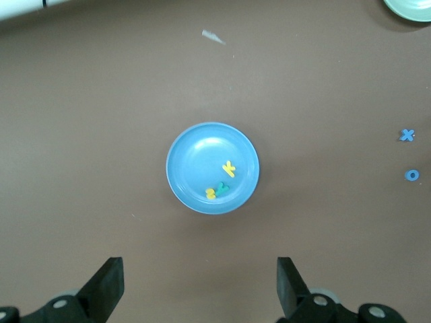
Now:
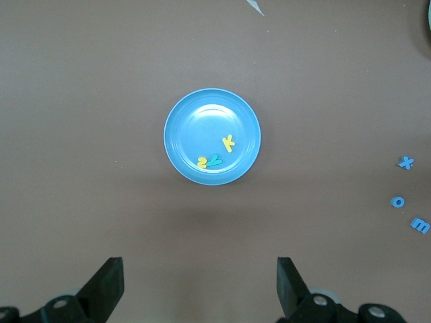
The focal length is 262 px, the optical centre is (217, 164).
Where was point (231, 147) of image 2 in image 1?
[233, 171]
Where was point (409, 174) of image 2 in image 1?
[414, 145]
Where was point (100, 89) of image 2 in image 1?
[100, 156]
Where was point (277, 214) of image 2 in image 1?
[296, 220]
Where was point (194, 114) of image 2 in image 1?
[190, 152]
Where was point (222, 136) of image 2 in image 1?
[221, 164]
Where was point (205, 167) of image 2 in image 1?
[215, 197]
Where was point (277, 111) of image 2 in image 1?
[266, 125]
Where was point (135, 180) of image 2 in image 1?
[155, 227]
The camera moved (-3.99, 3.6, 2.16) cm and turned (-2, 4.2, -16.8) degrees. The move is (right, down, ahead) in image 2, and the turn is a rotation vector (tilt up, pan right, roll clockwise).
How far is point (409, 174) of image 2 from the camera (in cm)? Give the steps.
In image 1: (414, 145)
Lens distortion: small
With the camera's turn undone = (414, 145) rotated by (2, -4.2, 16.8) degrees = (384, 189)
Disparity in x = 384 - 409 = -25 px
Pixels from centre = 384 - 217 = 167 px
Depth = (focal length × move right - pixels from centre × move ahead) / disparity = (262 × (-3.99) - 167 × 2.16) / (-25) = (-1045.38 - 360.72) / (-25) = -1406.1 / (-25) = 56.2 cm
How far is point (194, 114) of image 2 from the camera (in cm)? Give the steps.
In image 1: (190, 152)
Lens distortion: small
With the camera's turn undone = (190, 152) rotated by (2, -4.2, 16.8) degrees = (177, 133)
Disparity in y = 133 - 114 = 19 px
Pixels from centre = 133 - 164 = -31 px
Depth = (focal length × move down - pixels from centre × move ahead) / disparity = (262 × 3.6 - (-31) × 2.16) / 19 = (943.2 - (-66.96)) / 19 = 1010.16 / 19 = 53.2 cm
